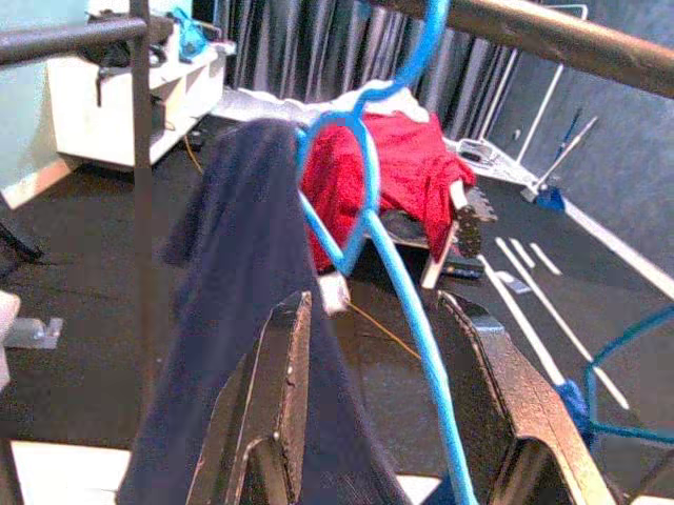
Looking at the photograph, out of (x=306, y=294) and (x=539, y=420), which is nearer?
(x=539, y=420)

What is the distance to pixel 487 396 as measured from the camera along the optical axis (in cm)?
7.5

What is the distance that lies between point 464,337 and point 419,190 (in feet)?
4.029

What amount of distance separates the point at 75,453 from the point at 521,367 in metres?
0.998

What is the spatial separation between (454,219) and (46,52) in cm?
110.9

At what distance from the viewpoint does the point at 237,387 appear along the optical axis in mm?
76

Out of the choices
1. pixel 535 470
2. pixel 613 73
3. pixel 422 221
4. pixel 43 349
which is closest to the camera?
pixel 535 470

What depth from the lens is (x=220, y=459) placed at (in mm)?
65

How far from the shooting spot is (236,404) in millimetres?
73

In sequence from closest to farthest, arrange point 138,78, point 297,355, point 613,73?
1. point 297,355
2. point 613,73
3. point 138,78

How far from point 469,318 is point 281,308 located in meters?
0.042

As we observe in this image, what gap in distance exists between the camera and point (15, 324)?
101.1cm

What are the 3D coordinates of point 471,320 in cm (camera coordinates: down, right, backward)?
(1.6, 2.8, -8.9)

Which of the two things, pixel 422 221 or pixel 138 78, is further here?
pixel 422 221

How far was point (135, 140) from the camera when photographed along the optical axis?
19.97 inches

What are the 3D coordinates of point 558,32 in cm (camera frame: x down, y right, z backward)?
(-9.0, 9.4, -18.2)

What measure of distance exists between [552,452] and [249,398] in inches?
1.94

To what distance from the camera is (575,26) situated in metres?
0.183

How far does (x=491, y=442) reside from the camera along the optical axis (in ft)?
0.239

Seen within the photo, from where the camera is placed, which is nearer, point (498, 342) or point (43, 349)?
point (498, 342)

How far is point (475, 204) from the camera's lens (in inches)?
54.41

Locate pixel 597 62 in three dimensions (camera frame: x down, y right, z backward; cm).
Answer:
(-7.9, 11.4, -18.6)

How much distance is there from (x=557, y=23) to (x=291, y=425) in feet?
0.636
